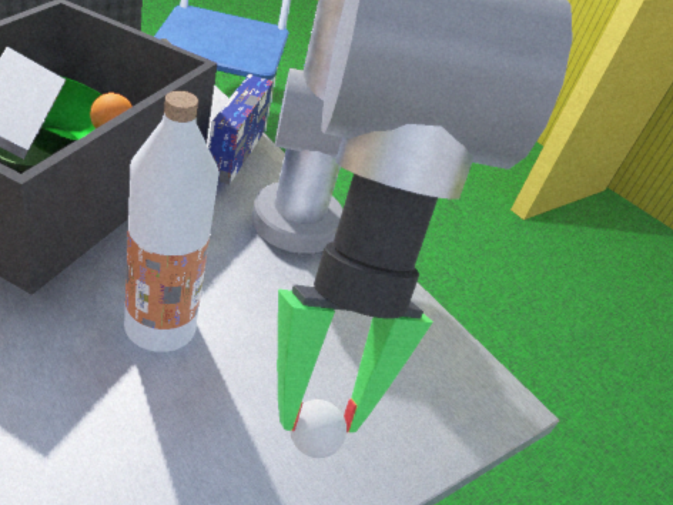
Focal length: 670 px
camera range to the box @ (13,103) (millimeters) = 799
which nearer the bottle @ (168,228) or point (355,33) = point (355,33)
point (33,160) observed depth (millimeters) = 965
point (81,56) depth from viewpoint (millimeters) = 1057
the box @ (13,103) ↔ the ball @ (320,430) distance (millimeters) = 610
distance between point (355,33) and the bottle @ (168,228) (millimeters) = 358
